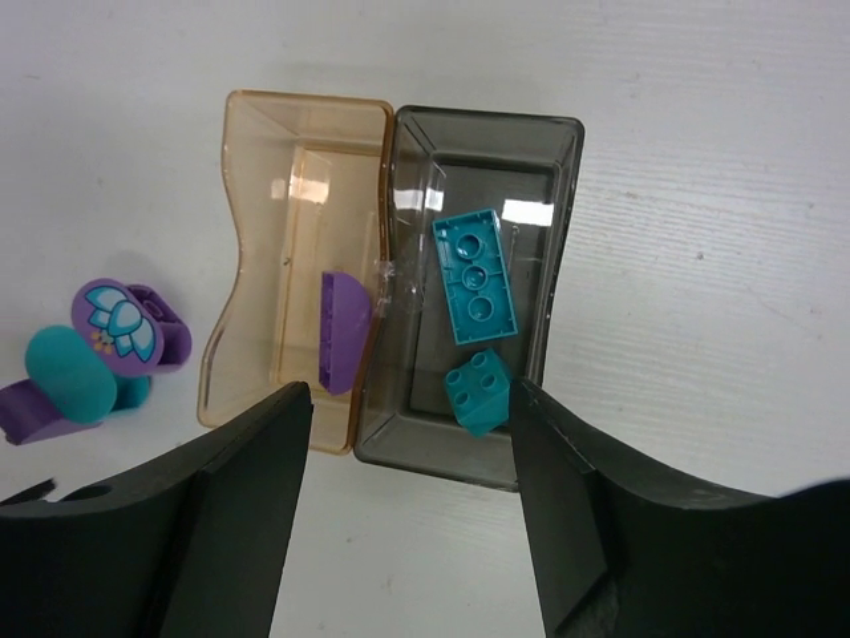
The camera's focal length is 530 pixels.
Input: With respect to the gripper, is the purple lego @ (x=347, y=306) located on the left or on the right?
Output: left
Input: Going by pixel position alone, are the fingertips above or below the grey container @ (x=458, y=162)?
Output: below
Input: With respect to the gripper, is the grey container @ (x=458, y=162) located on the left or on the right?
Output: right
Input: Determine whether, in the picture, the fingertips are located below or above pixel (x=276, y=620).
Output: above
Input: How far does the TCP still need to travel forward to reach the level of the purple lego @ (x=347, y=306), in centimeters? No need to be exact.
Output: approximately 10 cm
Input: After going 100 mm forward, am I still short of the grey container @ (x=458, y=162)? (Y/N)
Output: Y
